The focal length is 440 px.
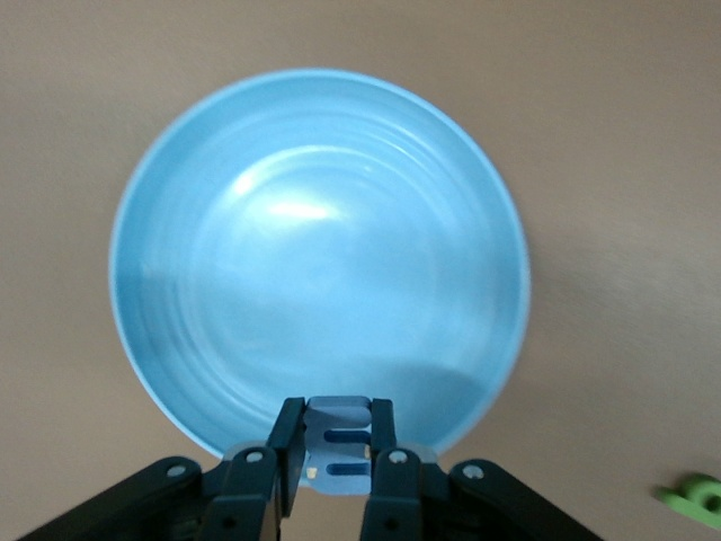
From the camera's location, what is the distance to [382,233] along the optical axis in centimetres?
22.1

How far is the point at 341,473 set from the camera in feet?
0.500

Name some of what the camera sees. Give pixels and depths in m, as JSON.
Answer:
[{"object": "pale blue letter", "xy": [338, 446], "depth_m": 0.149}]

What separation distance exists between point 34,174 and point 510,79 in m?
0.254

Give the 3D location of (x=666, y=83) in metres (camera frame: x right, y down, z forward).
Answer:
(0.146, -0.093, 0.209)

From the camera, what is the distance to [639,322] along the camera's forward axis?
0.742ft

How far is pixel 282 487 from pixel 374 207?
0.137 meters

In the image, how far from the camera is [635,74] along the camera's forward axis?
0.209 meters

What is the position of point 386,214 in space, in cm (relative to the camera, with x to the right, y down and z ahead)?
(1.1, -3.0, 21.9)

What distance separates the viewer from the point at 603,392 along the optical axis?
0.233m

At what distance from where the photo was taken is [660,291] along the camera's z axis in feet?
0.733

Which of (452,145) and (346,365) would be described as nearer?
(452,145)

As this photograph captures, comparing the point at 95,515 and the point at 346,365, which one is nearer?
the point at 95,515

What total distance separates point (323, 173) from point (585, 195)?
13.2 cm

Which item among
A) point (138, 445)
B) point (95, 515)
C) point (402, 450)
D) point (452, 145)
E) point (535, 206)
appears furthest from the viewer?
point (138, 445)

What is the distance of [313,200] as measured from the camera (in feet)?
0.726

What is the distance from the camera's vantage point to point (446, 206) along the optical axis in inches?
8.36

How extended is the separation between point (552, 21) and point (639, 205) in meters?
0.100
